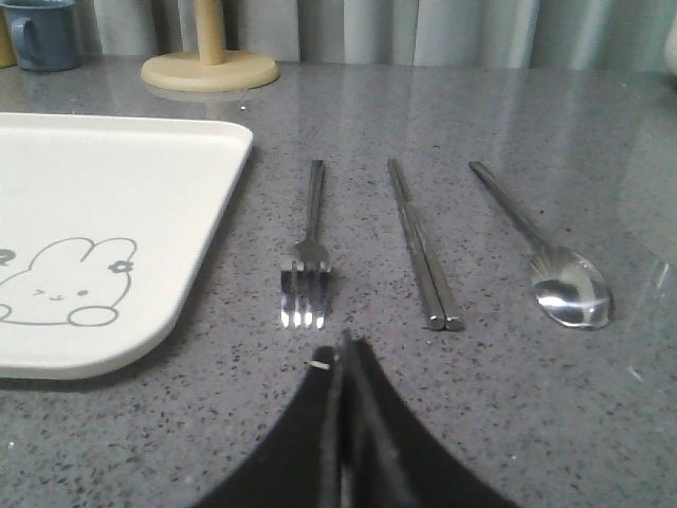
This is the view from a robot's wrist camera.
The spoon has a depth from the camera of 25.2 centimetres.
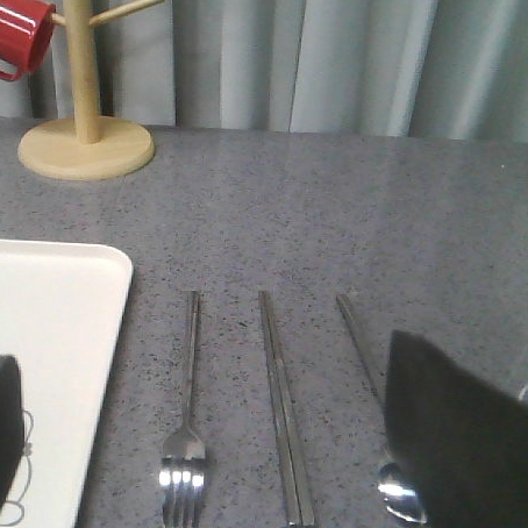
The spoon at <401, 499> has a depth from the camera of 31.0 centimetres.
